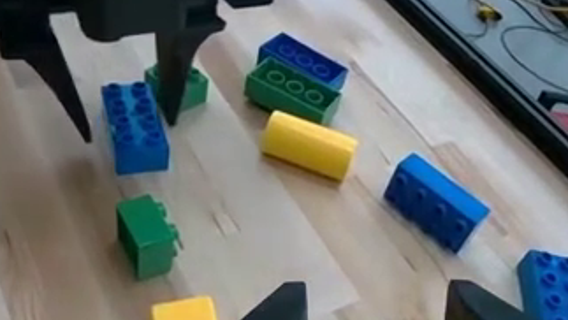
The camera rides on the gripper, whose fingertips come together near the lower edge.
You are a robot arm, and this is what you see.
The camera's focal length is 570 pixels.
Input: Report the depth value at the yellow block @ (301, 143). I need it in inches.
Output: around 14.9 in
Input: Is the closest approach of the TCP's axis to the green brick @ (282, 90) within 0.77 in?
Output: no
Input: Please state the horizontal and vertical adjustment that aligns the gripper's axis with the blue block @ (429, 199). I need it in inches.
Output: 2.4 in right, 2.6 in down
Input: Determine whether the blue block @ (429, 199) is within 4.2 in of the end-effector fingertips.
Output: no
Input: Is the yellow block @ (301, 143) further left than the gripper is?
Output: yes
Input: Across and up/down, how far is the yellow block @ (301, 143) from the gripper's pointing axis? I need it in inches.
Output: 0.9 in left, 1.4 in down
